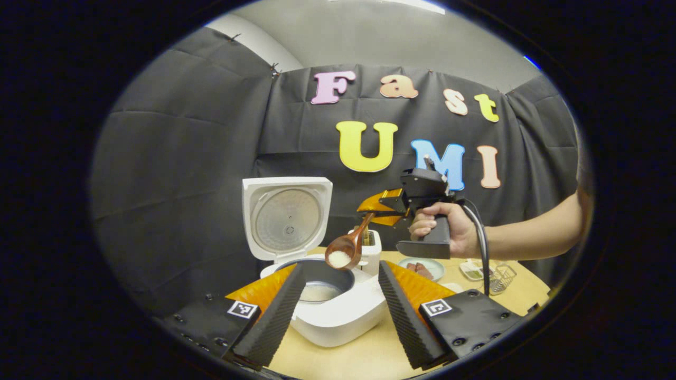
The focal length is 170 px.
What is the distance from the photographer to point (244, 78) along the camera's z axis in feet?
2.42

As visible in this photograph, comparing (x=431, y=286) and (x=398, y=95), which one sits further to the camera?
(x=398, y=95)

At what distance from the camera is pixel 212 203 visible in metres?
0.70

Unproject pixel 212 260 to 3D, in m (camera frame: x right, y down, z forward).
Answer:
(-0.693, 0.422, 0.665)

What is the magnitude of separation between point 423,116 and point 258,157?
1.10 metres

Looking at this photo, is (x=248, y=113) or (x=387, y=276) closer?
(x=387, y=276)

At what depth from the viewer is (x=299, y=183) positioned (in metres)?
0.41

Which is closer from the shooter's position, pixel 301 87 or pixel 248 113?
pixel 248 113

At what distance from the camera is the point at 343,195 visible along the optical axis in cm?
96.7

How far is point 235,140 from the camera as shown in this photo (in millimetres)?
815

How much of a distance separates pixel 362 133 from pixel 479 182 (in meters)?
0.84

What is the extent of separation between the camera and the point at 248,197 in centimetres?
33.3

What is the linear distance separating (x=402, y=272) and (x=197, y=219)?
35.81 inches

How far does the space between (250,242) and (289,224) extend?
12.8cm

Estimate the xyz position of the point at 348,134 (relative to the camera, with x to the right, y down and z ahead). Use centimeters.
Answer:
(5.8, -38.9, 93.5)

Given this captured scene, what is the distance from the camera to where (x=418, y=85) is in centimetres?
81.9

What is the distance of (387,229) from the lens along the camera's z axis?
0.94m
